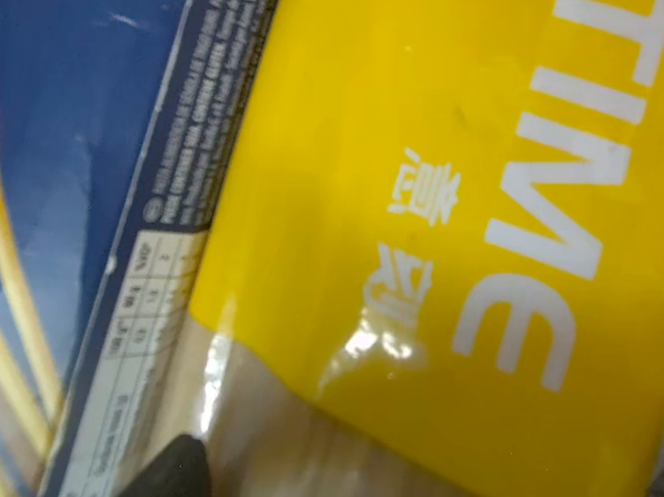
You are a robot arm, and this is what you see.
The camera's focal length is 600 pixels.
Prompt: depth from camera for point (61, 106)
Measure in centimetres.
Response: 9.7 cm

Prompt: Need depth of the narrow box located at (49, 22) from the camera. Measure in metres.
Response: 0.095 m

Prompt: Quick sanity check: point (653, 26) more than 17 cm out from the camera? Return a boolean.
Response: false

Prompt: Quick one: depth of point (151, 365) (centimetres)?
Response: 11.5 cm

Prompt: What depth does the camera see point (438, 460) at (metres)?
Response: 0.086 m

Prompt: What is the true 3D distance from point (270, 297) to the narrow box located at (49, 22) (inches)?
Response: 2.0 in

